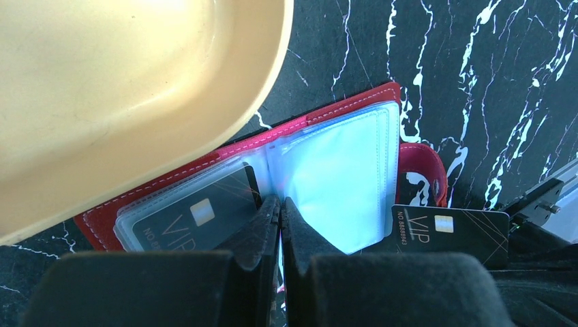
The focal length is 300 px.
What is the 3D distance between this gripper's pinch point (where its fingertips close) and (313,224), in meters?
0.025

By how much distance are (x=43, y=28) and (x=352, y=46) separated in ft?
0.372

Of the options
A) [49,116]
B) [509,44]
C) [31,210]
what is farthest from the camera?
[509,44]

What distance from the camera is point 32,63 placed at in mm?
83

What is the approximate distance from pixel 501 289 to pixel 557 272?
0.080 feet

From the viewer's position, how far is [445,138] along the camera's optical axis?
20.1 centimetres

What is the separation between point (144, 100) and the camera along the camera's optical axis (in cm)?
9.9

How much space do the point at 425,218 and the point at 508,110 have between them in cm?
13.6

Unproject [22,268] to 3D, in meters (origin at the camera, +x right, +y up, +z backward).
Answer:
(-0.097, -0.038, -0.109)

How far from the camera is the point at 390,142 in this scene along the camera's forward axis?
0.534 ft

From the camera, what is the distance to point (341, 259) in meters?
0.033

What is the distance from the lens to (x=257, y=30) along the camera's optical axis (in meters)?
0.082

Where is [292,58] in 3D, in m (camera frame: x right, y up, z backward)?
(0.004, 0.046, -0.124)

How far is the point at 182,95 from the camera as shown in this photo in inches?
3.98

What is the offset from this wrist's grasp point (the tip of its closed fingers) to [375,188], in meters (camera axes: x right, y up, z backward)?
(0.055, 0.005, -0.020)

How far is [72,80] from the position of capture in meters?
0.088

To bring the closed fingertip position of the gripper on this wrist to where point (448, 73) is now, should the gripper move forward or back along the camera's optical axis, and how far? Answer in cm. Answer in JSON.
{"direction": "forward", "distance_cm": 2.5}

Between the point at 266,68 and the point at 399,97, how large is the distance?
0.109 m

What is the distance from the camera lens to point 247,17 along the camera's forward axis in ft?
0.285

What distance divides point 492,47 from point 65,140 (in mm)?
230

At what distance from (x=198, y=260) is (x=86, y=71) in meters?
0.085

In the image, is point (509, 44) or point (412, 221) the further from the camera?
point (509, 44)

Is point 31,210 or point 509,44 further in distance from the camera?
point 509,44

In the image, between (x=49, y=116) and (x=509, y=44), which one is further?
(x=509, y=44)

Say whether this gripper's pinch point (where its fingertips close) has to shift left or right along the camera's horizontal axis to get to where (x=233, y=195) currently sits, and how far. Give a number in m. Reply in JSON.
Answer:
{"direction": "left", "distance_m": 0.020}

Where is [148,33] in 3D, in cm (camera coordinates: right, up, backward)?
(-4.3, 4.2, -9.2)

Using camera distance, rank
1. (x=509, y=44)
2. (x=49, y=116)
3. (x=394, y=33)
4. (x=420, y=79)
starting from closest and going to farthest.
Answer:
(x=49, y=116) < (x=394, y=33) < (x=420, y=79) < (x=509, y=44)
